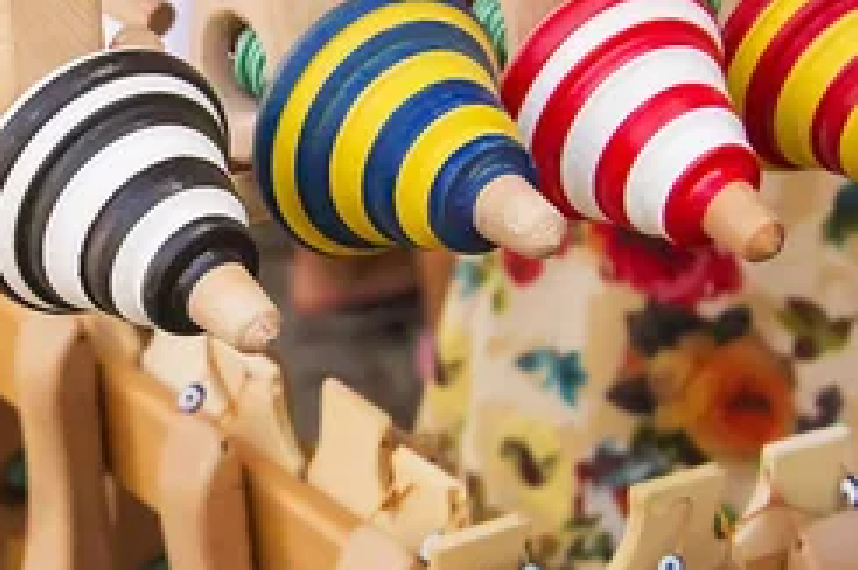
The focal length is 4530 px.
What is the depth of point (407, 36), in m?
0.864
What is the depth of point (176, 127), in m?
0.843
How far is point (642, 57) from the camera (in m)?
0.864
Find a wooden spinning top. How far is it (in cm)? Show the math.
Location: (120, 201)
Opposite edges: (12, 106), (271, 337)
Size in pixels = √((271 − 12)² + (337 − 106)²) = 347 px
True size ≈ 6.4 cm
Distance = focal length × true size ÷ size in pixels = 4530 × 6.4 ÷ 347 = 83.6 cm
